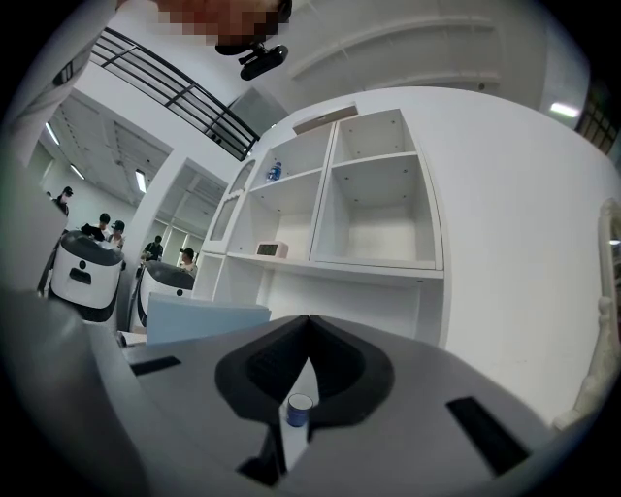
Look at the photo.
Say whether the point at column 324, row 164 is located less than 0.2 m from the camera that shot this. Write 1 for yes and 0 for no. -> 0
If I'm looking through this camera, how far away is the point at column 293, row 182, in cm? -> 53.5 cm.
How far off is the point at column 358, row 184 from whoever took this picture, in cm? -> 46.6 cm.
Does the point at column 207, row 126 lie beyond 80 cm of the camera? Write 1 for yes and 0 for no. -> 1
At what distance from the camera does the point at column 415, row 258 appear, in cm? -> 42.7 cm.
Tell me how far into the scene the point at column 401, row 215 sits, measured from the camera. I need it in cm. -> 49.6 cm.
